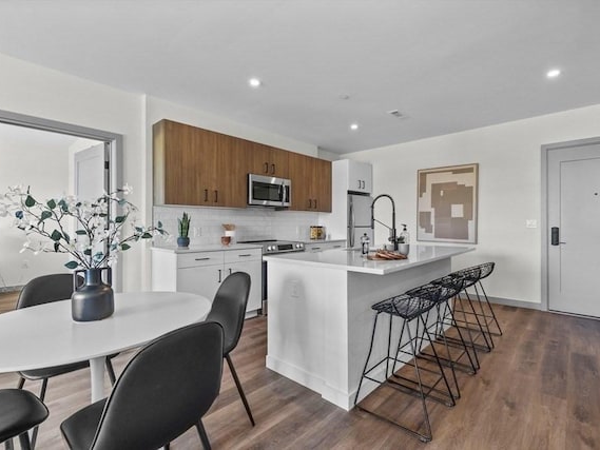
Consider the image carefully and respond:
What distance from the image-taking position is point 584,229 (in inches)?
143

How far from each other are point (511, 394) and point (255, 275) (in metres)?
2.77

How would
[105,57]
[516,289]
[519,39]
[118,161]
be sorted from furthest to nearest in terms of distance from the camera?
[516,289]
[118,161]
[105,57]
[519,39]

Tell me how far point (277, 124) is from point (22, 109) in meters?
2.70

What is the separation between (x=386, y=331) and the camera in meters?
2.34

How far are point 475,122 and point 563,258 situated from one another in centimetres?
207

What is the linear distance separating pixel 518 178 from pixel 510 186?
0.41 ft

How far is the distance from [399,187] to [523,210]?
186cm

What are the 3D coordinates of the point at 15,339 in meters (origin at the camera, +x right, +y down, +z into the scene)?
(-1.08, 0.44, 1.23)

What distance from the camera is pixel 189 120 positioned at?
12.8ft

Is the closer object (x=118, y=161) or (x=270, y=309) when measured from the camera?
(x=270, y=309)

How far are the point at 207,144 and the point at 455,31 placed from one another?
274cm

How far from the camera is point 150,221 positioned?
11.7 feet

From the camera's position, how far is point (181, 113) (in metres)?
3.82

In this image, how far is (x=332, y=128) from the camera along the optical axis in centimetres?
460

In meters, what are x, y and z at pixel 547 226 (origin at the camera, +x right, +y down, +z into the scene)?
(3.16, 0.01, 3.85)

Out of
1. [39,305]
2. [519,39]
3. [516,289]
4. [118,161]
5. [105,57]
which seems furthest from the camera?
[516,289]

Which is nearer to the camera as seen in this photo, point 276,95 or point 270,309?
point 270,309

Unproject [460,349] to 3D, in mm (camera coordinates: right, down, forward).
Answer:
(1463, 1134, 2791)

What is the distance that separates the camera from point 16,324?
1.43 m

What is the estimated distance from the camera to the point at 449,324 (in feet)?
10.7

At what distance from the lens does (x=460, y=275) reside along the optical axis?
2.56 m

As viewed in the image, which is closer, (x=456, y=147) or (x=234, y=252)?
(x=234, y=252)
